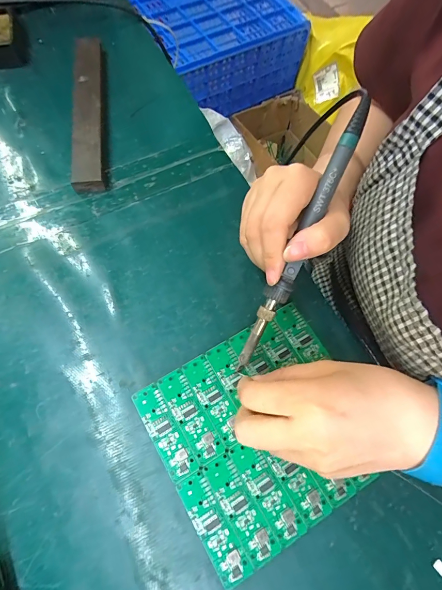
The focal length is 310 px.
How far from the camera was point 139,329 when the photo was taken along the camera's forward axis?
26.2 centimetres

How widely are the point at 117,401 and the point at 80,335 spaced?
2.52 inches

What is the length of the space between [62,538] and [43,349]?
0.135 meters

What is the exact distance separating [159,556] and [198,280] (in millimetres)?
208

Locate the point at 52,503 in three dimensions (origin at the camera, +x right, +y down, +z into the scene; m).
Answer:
(-0.120, 0.147, 0.210)

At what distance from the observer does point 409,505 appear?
226 millimetres

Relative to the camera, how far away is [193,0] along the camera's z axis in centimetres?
98.5

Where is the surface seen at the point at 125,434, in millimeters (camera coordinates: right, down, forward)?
(-73, 107, 231)

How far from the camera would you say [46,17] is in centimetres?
38.5

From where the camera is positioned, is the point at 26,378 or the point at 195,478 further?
the point at 26,378

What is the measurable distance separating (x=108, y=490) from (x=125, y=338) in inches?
4.42

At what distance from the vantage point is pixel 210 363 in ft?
0.804

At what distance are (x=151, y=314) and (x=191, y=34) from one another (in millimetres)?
1000

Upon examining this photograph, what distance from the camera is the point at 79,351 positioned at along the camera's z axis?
0.251 meters

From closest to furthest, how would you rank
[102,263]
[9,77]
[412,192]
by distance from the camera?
[412,192], [102,263], [9,77]

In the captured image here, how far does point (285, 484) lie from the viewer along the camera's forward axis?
0.217 metres

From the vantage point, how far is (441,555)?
0.714 ft

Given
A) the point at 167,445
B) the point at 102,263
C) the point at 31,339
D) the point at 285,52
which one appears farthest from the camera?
the point at 285,52

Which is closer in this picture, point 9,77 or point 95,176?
point 95,176

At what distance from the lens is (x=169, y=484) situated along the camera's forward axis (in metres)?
0.222

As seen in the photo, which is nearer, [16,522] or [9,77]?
[16,522]

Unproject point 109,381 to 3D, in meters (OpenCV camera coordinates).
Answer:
(-0.091, 0.070, 0.245)

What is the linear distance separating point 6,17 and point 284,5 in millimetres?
978
